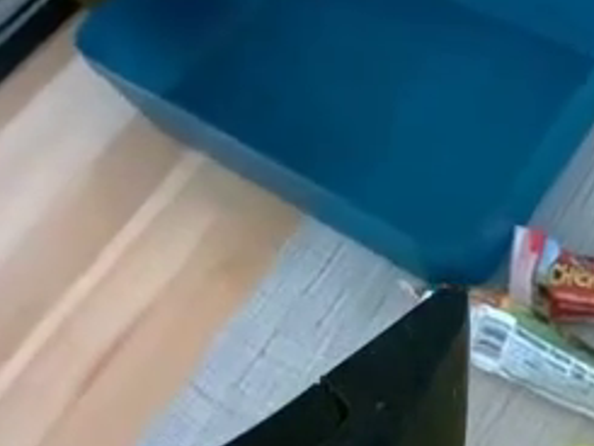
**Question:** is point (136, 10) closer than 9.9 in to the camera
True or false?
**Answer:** False

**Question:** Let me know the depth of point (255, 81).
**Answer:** About 19.3 in

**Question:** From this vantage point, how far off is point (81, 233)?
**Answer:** About 18.4 in

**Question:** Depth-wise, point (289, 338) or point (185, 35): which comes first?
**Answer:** Point (289, 338)

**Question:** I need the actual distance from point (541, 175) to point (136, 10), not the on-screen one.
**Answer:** About 9.8 in

